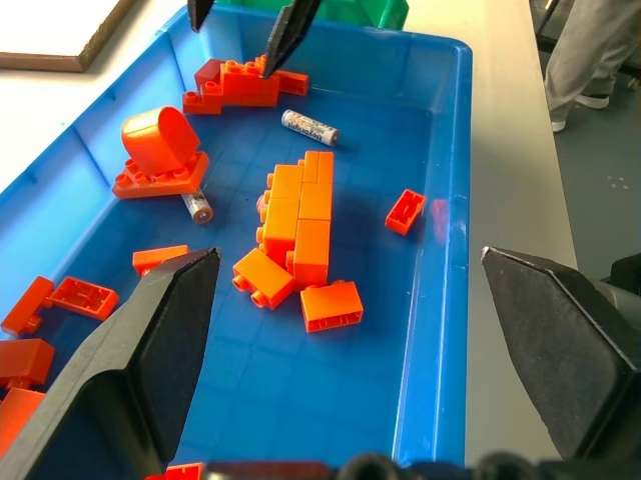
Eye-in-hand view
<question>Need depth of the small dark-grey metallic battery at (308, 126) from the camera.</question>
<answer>Looking through the camera, the small dark-grey metallic battery at (308, 126) is about 29.5 centimetres away.</answer>
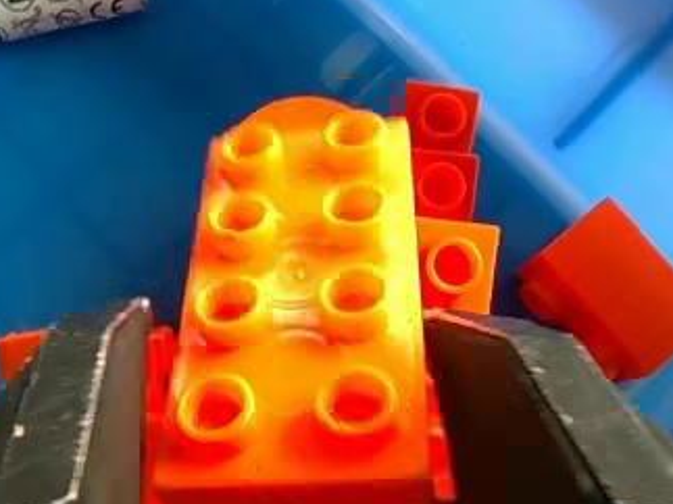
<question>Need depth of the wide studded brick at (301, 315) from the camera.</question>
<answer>Looking through the camera, the wide studded brick at (301, 315) is about 10.3 centimetres away.</answer>
